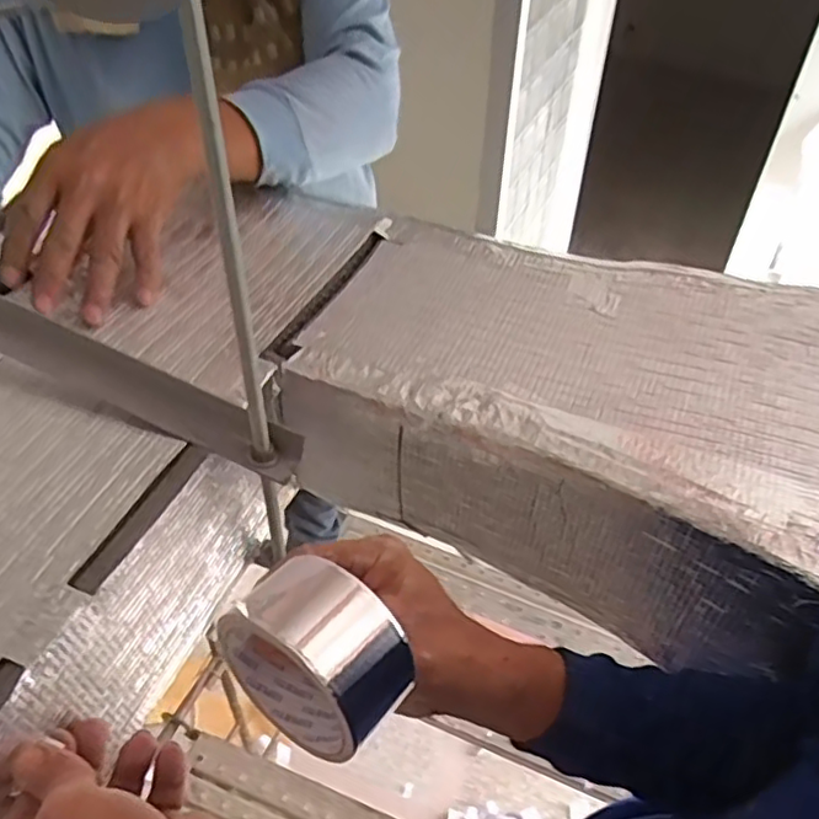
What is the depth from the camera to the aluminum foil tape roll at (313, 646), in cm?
35.7
